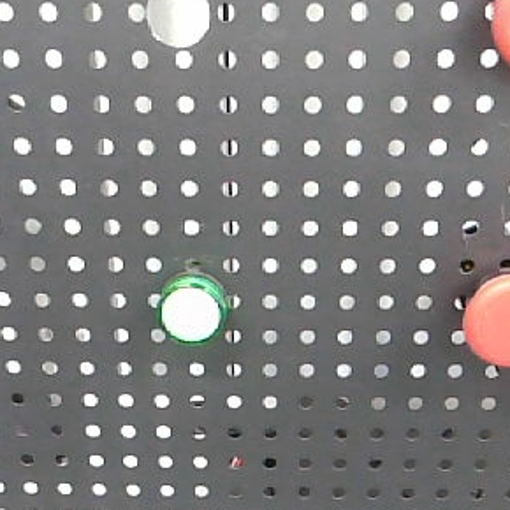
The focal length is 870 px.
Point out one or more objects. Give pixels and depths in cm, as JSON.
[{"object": "black perforated pegboard panel", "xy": [152, 380], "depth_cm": 37.4}, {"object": "green illuminated push button", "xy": [192, 308], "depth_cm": 34.6}]
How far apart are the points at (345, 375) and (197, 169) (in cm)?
10.6
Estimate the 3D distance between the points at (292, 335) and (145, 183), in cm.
8.6
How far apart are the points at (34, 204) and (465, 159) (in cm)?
16.8
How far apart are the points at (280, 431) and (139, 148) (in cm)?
13.5
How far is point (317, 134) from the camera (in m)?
0.327
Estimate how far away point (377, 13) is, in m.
0.308
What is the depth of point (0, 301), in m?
0.360
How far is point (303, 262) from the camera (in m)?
0.349
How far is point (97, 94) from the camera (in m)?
0.322
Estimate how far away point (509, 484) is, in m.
0.393
